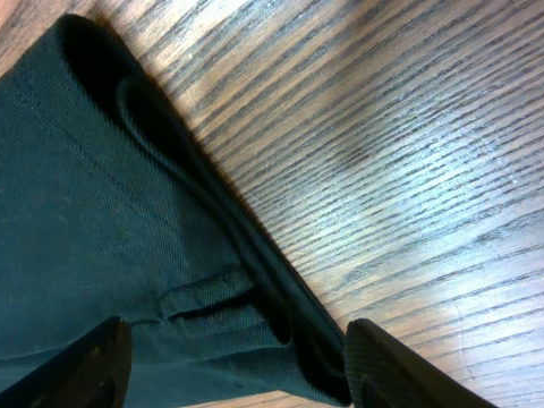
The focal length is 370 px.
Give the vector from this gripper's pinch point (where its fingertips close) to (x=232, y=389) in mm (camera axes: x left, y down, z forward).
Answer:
(12, 64, 100)

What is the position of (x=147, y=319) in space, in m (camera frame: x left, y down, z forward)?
(0.056, 0.052, 0.161)

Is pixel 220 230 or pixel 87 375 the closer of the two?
pixel 87 375

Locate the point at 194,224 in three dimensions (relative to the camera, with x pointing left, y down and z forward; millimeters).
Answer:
(28, 7, 128)

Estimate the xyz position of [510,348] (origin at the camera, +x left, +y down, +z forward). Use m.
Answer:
(-0.095, 0.058, 0.156)

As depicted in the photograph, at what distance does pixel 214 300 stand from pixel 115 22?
0.104 m

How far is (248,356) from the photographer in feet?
0.543

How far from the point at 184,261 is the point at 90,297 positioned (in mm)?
59

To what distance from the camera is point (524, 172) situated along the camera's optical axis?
0.360 ft

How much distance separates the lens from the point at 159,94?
0.107 metres

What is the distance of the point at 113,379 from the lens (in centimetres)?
8.3

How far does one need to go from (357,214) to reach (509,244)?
0.049m

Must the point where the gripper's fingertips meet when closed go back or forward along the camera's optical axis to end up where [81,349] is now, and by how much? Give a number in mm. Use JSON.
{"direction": "back", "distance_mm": 25}

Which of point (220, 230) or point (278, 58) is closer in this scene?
point (278, 58)

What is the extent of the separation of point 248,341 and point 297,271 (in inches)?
1.37

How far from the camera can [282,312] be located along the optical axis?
0.149 m

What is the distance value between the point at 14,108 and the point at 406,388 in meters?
0.128

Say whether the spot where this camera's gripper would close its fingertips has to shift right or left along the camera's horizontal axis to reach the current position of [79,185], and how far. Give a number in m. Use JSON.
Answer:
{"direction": "left", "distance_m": 0.058}

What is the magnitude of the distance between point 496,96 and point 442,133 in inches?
0.58

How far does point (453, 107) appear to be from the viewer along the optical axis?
0.101 metres

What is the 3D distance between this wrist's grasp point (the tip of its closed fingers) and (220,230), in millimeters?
45

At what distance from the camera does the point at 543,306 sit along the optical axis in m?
0.139

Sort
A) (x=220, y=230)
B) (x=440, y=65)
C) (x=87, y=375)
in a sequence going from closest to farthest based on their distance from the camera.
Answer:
1. (x=87, y=375)
2. (x=440, y=65)
3. (x=220, y=230)

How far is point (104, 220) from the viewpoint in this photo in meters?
0.132

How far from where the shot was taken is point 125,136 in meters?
0.107

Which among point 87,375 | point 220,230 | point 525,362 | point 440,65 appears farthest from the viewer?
point 525,362
